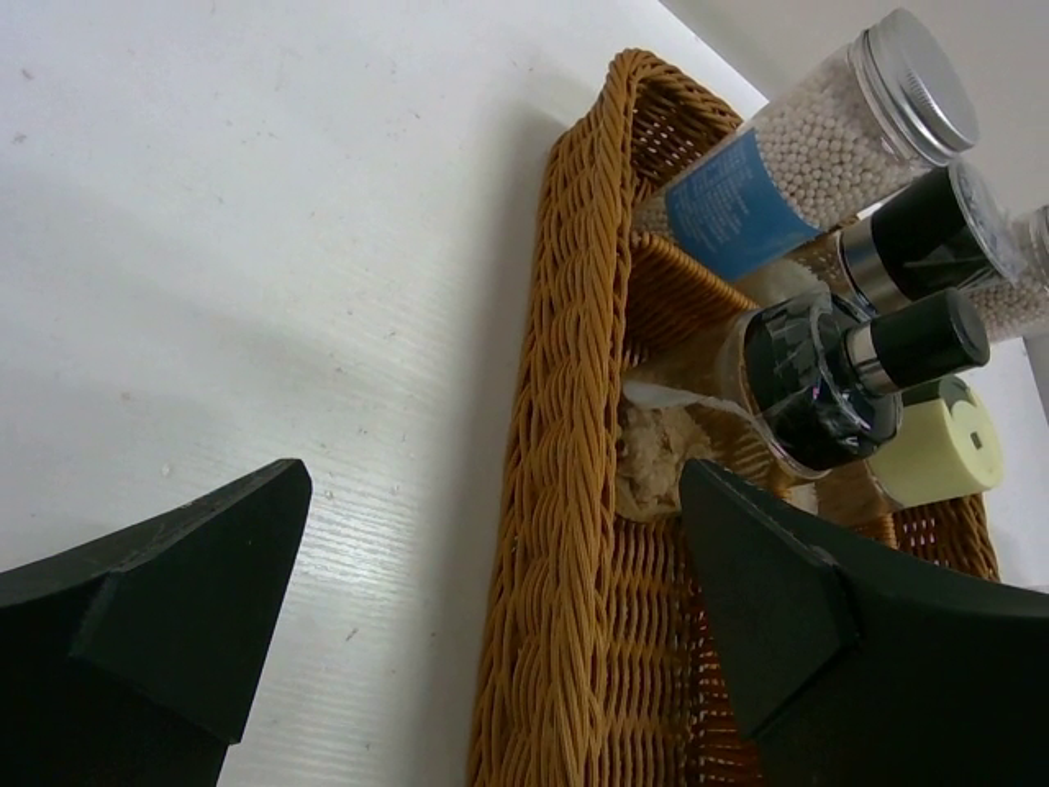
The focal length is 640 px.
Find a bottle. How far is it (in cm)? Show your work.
Position in the image: (795, 384)
Edges: (780, 305), (846, 463)
Apparent span = √((846 − 780)² + (463 − 305)²) = 171 px
True span ≈ 5.4 cm
Depth = focal length × true span ÷ apparent span = 640 × 5.4 ÷ 171 = 20.2 cm
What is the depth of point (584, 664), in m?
0.176
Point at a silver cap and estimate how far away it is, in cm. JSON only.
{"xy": [915, 82], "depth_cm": 21.5}
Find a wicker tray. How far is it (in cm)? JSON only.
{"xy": [599, 684], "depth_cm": 17.9}
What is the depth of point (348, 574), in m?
0.208
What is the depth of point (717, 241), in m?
0.284
